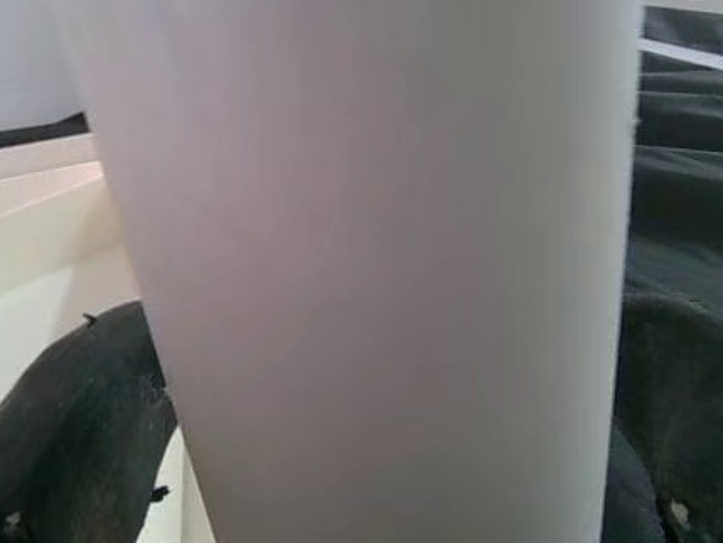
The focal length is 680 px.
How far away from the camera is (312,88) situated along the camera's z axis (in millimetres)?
51

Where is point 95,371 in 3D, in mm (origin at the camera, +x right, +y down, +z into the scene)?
(-28, 11, 71)

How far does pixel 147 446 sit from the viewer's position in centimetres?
7.9

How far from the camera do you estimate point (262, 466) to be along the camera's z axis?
0.219ft

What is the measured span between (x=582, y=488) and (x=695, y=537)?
12 mm

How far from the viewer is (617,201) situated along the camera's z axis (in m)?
0.063

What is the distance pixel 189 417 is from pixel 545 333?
37mm

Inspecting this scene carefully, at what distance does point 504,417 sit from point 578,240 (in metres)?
0.017

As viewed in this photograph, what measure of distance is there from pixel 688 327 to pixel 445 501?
0.113ft

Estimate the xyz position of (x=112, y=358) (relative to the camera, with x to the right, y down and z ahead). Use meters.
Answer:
(-0.027, 0.009, 0.074)

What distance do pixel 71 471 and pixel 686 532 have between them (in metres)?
0.063

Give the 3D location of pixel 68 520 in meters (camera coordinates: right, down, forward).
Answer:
(-0.027, 0.023, 0.063)

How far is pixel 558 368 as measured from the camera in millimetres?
64

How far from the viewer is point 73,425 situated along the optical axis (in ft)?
0.214

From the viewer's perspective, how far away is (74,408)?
2.61 inches

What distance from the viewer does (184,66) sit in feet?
0.172

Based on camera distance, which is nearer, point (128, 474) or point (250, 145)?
point (250, 145)

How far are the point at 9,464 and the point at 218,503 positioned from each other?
2.3cm

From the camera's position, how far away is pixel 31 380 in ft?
0.232
